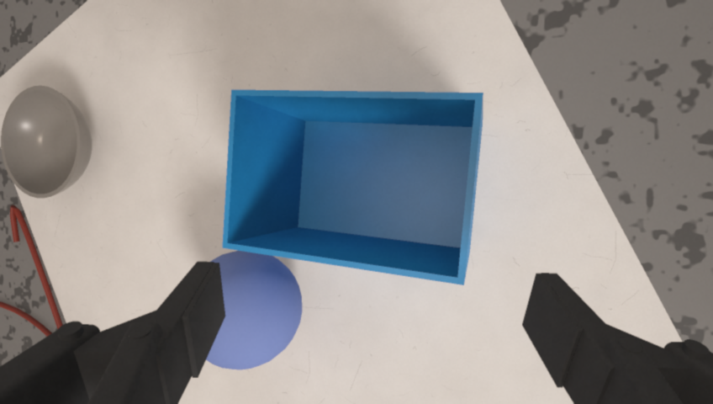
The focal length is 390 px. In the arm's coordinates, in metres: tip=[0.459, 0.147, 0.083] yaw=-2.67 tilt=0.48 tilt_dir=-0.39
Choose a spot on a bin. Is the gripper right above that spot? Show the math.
Bin: pixel (355, 178)
Spot straight below the gripper: (399, 270)
Error right in the picture ≈ -0.044 m
Error up in the picture ≈ 0.036 m
Picture right, in the arm's axes = (cos(yaw), sin(yaw)) = (cos(-2.67), sin(-2.67)) = (-0.891, -0.454)
Picture up, in the arm's axes = (-sin(yaw), cos(yaw)) = (0.454, -0.891)
Move = error right × picture right + error up × picture up = -0.044 × (-0.891, -0.454) + 0.036 × (0.454, -0.891) = (0.056, -0.012) m
Target = tip + move = (0.459, 0.147) + (0.056, -0.012) = (0.515, 0.135) m
Distance to move = √(0.056² + (-0.012)²) = 0.057 m
Lined up (within 0.02 m)? 0.057 ≥ 0.02, so no
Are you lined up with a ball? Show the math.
Ball: pixel (255, 310)
Spot straight below the gripper: (399, 270)
Error right in the picture ≈ -0.077 m
Error up in the picture ≈ -0.032 m
Picture right, in the arm's axes = (cos(yaw), sin(yaw)) = (cos(-2.67), sin(-2.67)) = (-0.891, -0.454)
Picture up, in the arm's axes = (-sin(yaw), cos(yaw)) = (0.454, -0.891)
Move = error right × picture right + error up × picture up = -0.077 × (-0.891, -0.454) + (-0.032) × (0.454, -0.891) = (0.054, 0.063) m
Target = tip + move = (0.459, 0.147) + (0.054, 0.063) = (0.513, 0.210) m
Distance to move = √(0.054² + 0.063²) = 0.083 m
Lined up (within 0.02 m)? 0.083 ≥ 0.02, so no
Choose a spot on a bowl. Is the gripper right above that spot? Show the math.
Bowl: pixel (44, 142)
Spot straight below the gripper: (399, 270)
Error right in the picture ≈ -0.303 m
Error up in the picture ≈ 0.055 m
Picture right, in the arm's axes = (cos(yaw), sin(yaw)) = (cos(-2.67), sin(-2.67)) = (-0.891, -0.454)
Picture up, in the arm's axes = (-sin(yaw), cos(yaw)) = (0.454, -0.891)
Move = error right × picture right + error up × picture up = -0.303 × (-0.891, -0.454) + 0.055 × (0.454, -0.891) = (0.295, 0.089) m
Target = tip + move = (0.459, 0.147) + (0.295, 0.089) = (0.754, 0.236) m
Distance to move = √(0.295² + 0.089²) = 0.308 m
Lined up (within 0.02 m)? 0.308 ≥ 0.02, so no
